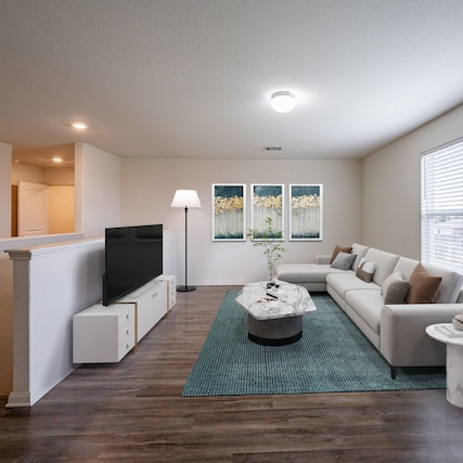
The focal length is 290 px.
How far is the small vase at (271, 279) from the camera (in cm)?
387.8
